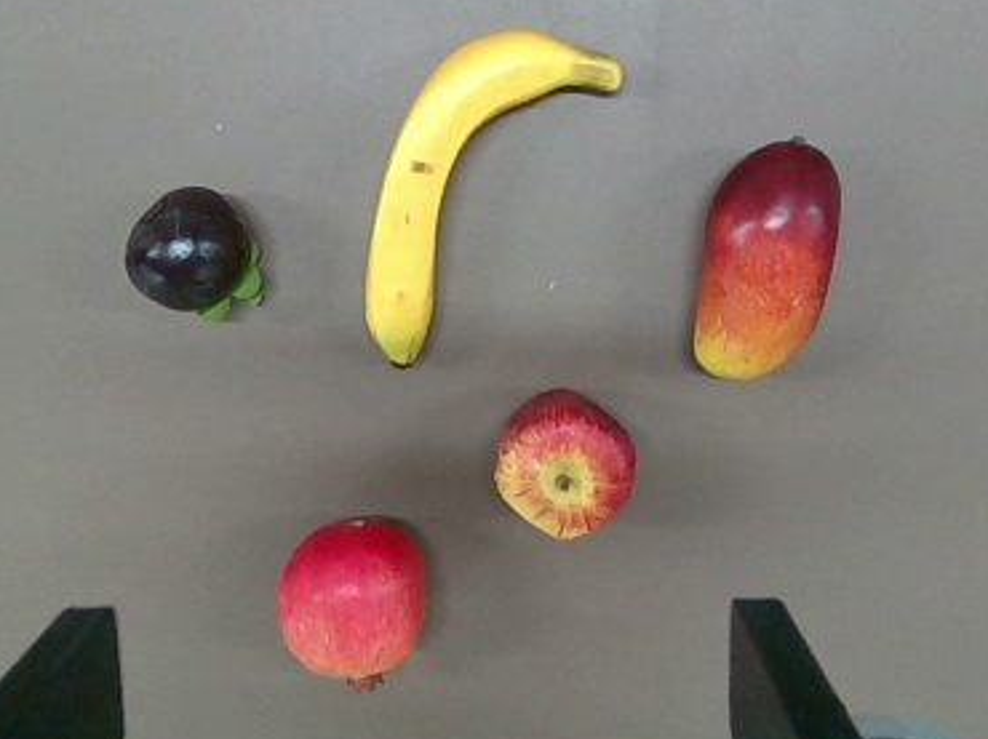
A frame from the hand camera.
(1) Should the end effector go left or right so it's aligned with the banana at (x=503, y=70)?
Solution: Right, that's it.
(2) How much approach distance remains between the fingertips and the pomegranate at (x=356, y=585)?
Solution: Roughly 33.1 centimeters ahead of the tips.
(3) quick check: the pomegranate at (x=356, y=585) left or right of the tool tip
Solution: Left, I think.
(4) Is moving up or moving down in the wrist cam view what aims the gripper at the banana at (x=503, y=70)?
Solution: The gripper should go up.
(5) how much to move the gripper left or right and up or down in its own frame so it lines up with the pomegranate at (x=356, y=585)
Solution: You'd move 5.9 centimeters to the left and 13.9 centimeters down.
